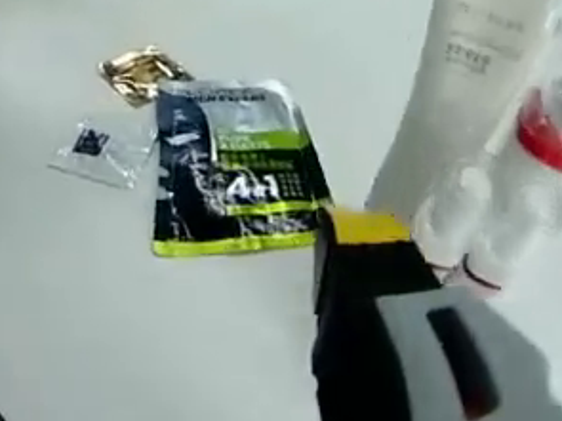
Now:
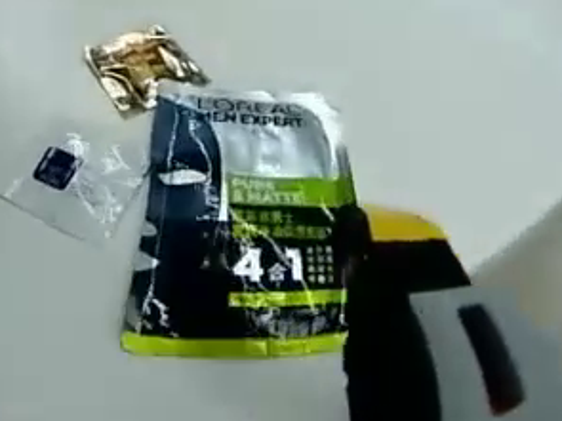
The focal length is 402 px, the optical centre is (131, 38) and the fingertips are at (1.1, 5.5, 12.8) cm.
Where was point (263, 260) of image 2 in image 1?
[248, 183]
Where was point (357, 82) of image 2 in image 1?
[313, 71]
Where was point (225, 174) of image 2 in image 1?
[213, 133]
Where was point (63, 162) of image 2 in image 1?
[95, 138]
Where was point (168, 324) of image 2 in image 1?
[185, 232]
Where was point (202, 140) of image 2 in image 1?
[193, 114]
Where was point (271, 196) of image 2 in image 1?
[247, 144]
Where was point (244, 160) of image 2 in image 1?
[226, 124]
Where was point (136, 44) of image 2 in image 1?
[137, 59]
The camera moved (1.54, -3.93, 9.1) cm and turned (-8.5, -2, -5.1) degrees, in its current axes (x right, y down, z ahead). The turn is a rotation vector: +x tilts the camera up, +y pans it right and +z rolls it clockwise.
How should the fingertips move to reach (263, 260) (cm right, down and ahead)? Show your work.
Same point in image 1: (248, 183)
Lens distortion: too large to triangulate
Estimated depth ~ 16.1 cm
Right of the camera ~ 6.2 cm
Down from the camera ~ 10.4 cm
From the fingertips = (right, down, depth) - fingertips = (6.2, 10.4, 16.1) - (1.1, 5.5, 12.8) = (5.1, 4.9, 3.3) cm
Between the fingers? no
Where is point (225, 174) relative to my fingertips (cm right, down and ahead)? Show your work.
Same point in image 1: (213, 133)
Lens distortion: small
Corrected for the turn = (213, 133) rotated by (8.5, 2, 5.1) degrees = (219, 80)
Disparity in y = 80 - 174 = -94 px
Pixels from centre = 80 - 38 = 42 px
Depth = (focal length * move down - pixels from centre * move ahead) / disparity = (402 * (-3.93) - 42 * 9.1) / (-94) = (-1579.86 - 382.2) / (-94) = -1962.06 / (-94) = 20.9 cm
Right of the camera ~ 5.2 cm
Down from the camera ~ 7.5 cm
From the fingertips = (right, down, depth) - fingertips = (5.2, 7.5, 20.9) - (1.1, 5.5, 12.8) = (4.1, 2.0, 8.1) cm
Between the fingers? no
